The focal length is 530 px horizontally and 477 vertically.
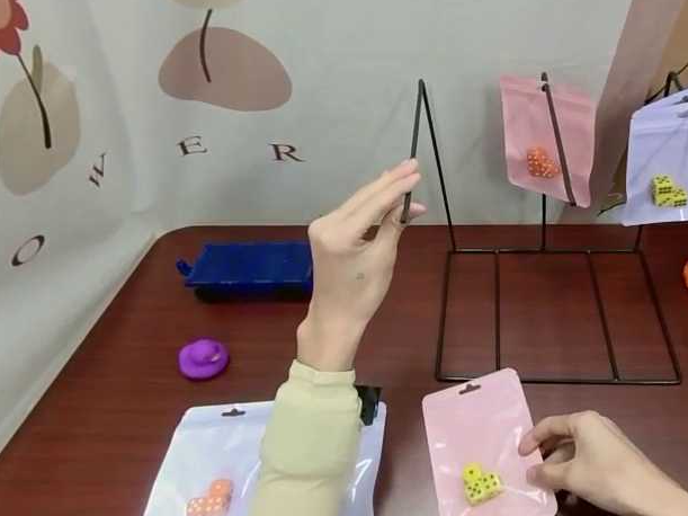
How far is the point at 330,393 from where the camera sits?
395 millimetres

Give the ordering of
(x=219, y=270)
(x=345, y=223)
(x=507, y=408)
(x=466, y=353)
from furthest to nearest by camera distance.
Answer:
1. (x=219, y=270)
2. (x=466, y=353)
3. (x=507, y=408)
4. (x=345, y=223)

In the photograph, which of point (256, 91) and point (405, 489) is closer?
point (405, 489)

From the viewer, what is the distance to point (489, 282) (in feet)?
2.150

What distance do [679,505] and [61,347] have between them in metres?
0.633

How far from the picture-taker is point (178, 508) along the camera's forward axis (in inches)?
20.57

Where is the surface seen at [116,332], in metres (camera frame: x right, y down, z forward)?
(-0.255, 0.093, 0.701)

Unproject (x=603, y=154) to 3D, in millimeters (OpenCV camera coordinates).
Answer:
(312, -138, 590)

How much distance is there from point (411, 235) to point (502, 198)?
14.0 centimetres

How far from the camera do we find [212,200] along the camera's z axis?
78.6cm

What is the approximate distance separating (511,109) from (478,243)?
238 millimetres

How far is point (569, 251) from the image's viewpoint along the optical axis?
0.650 meters

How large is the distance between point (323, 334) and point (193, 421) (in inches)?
10.07

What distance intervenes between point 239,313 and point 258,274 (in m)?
0.058

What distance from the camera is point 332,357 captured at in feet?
1.316

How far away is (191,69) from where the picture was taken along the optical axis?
2.002 ft

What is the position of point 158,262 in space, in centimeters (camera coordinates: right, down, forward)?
(-24.0, 0.4, 78.9)

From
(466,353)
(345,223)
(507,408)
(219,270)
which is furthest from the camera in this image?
(219,270)

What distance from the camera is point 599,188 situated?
640 mm

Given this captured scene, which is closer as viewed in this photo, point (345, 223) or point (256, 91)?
point (345, 223)

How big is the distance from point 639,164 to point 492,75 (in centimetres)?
18.9

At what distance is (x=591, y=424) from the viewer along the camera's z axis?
40.7cm

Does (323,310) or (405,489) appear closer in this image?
(323,310)
